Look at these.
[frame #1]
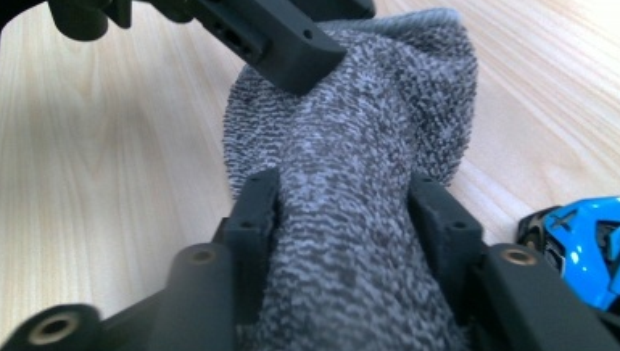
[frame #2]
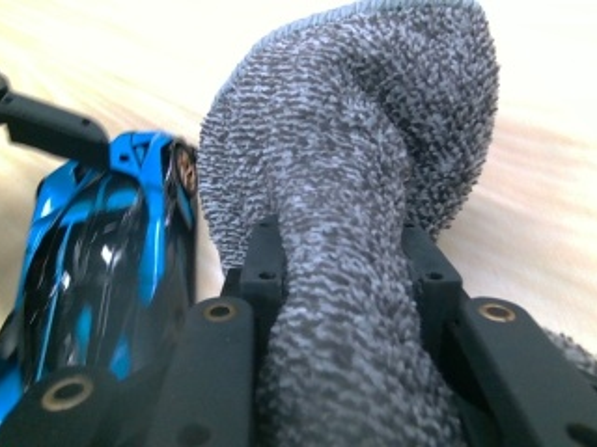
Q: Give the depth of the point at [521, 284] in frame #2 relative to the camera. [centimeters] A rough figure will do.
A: 13
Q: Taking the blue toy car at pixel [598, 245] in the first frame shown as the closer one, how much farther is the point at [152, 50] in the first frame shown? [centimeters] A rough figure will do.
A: 14
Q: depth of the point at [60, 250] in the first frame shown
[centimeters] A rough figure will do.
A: 17
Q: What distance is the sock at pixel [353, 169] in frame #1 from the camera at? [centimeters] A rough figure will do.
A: 8
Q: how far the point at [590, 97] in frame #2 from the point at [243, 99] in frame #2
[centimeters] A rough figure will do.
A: 15
